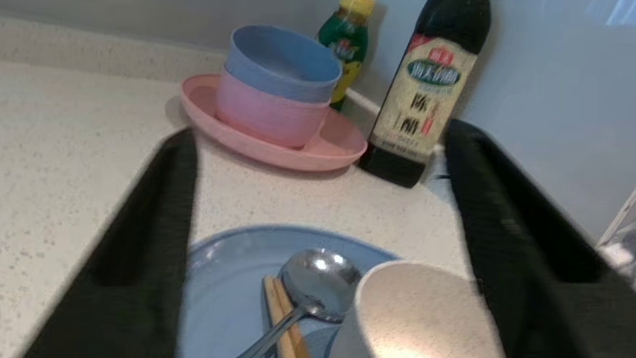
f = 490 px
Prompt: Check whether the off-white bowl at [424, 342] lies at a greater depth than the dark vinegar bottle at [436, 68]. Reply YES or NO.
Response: NO.

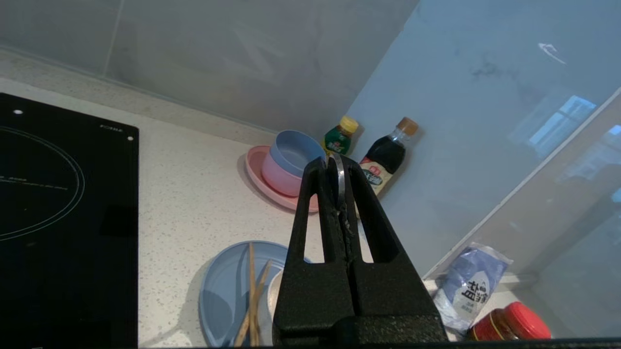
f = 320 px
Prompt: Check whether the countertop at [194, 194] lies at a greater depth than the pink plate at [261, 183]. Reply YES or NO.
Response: NO.

